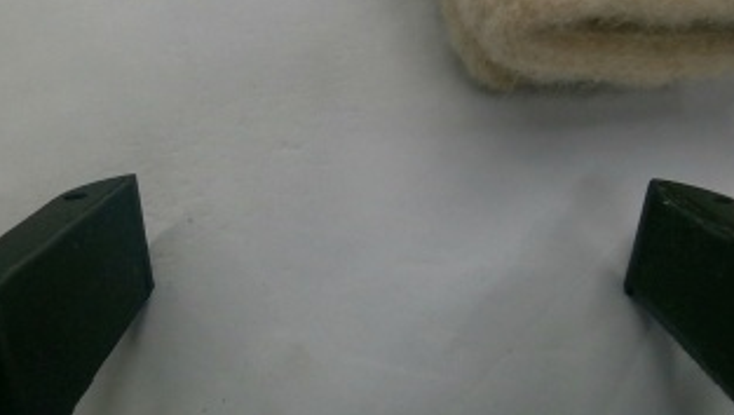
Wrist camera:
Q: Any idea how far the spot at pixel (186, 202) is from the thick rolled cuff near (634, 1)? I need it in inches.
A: 3.6
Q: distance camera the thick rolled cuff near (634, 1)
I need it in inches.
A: 3.5
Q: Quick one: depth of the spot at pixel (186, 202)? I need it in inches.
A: 4.1
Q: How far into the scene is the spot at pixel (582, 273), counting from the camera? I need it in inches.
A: 4.0
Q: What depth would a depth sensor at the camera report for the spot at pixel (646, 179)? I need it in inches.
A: 4.4
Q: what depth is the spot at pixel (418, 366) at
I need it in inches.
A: 3.6
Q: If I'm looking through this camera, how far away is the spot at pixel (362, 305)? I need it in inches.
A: 3.8
